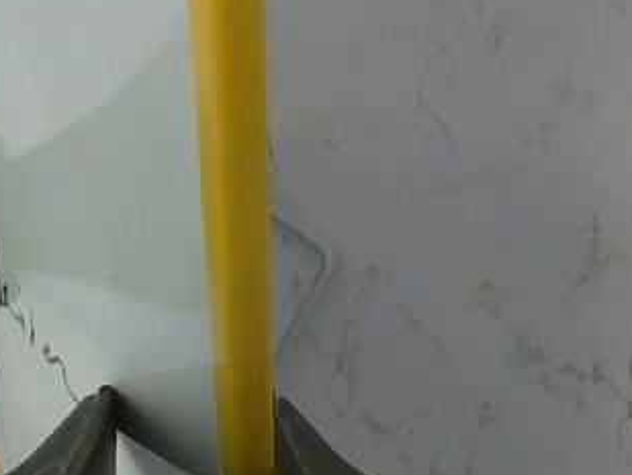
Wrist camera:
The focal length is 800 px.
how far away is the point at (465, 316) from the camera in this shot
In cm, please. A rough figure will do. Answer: 23 centimetres.
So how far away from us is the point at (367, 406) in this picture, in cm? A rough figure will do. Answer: 24 centimetres.
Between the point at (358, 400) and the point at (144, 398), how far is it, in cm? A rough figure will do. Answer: 12 centimetres.
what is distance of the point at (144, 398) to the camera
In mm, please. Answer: 138 millimetres.
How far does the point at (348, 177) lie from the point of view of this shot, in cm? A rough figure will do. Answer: 27 centimetres.
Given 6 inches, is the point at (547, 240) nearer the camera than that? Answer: No.
